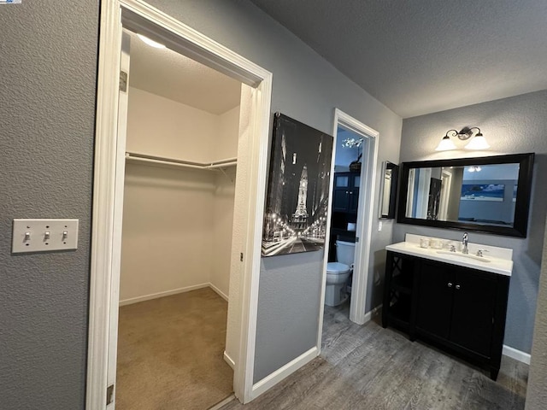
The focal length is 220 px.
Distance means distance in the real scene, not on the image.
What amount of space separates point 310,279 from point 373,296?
53.2 inches

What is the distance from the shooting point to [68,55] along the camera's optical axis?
796 mm

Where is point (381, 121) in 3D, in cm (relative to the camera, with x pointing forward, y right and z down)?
(245, 120, -92)

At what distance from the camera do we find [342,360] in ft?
6.22

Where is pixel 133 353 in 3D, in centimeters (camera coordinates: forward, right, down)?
(185, -117, 124)

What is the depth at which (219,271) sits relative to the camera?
10.1 feet

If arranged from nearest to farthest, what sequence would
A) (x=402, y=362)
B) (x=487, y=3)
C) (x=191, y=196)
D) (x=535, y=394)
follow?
1. (x=535, y=394)
2. (x=487, y=3)
3. (x=402, y=362)
4. (x=191, y=196)

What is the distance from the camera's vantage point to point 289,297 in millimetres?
1646

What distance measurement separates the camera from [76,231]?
2.76ft

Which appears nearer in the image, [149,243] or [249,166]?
[249,166]

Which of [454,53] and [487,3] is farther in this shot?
[454,53]

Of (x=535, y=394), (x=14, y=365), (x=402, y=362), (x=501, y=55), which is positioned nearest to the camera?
(x=535, y=394)

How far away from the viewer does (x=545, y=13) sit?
1.19 meters

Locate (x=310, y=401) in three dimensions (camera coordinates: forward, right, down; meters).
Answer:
(1.49, 0.25, 1.32)

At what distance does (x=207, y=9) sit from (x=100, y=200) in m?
1.06

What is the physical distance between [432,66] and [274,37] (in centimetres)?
127

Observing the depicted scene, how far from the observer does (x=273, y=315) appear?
1.55 m

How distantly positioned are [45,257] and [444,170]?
10.8 feet

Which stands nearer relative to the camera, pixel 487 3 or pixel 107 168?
pixel 107 168

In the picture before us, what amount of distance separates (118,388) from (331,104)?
8.55ft

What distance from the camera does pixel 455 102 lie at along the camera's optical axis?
2.29m

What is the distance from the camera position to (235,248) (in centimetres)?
169

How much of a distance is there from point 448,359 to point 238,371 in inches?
74.5
